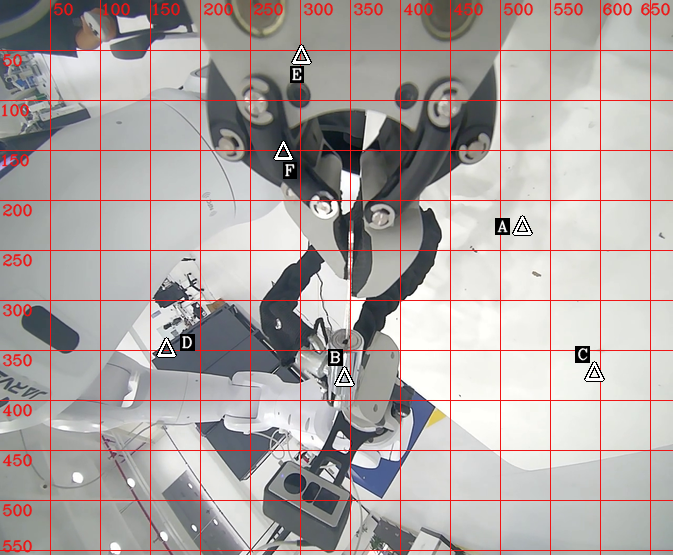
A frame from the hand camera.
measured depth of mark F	2.7 inches
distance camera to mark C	12.9 inches
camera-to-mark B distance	5.4 inches
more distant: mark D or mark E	mark D
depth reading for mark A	11.4 inches
